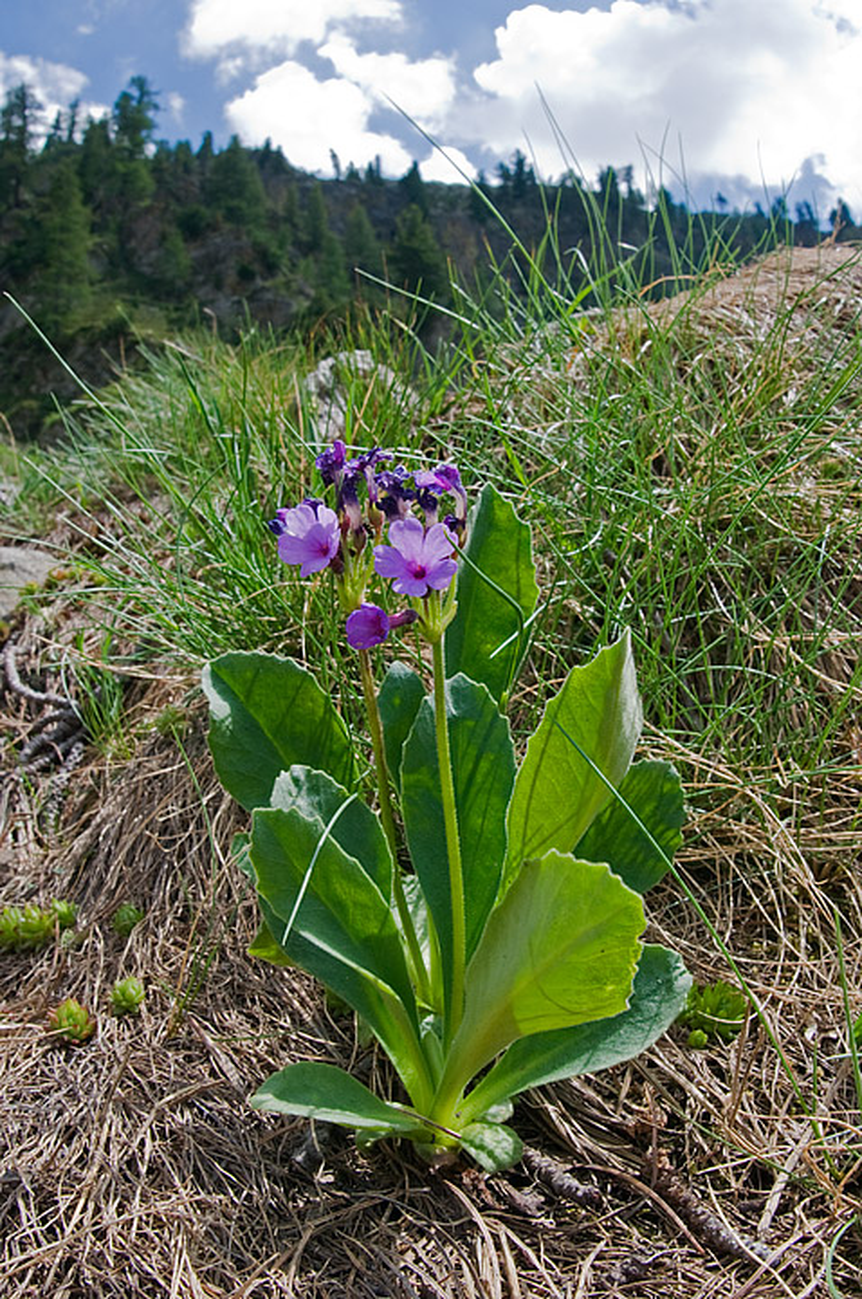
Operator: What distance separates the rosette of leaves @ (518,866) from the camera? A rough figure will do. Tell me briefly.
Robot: Depth: 29cm.
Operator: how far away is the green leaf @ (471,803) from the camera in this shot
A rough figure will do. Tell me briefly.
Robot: It's roughly 29cm from the lens.
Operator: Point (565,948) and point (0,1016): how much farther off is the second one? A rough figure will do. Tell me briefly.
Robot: Point (0,1016) sits 12cm further back.
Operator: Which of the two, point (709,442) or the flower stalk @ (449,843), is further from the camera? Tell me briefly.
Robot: Point (709,442) is the more distant one.
